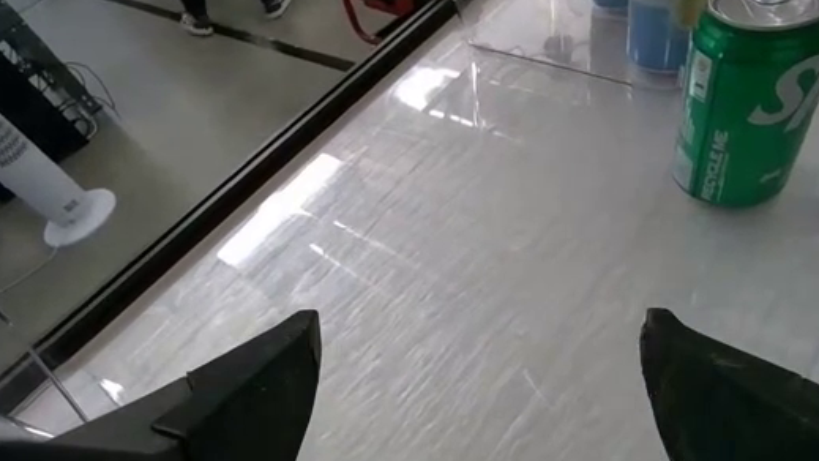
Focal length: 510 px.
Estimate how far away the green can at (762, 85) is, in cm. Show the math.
True span ≈ 6.7 cm
Edge pixels: (686, 57), (816, 106)
Apparent span = √((816 - 686)² + (106 - 57)²) = 139 px
Depth = focal length × true span / apparent span = 510 × 6.7 / 139 = 24.6 cm
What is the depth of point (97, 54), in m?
3.18
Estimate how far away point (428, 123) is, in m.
0.45
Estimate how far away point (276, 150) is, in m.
0.46
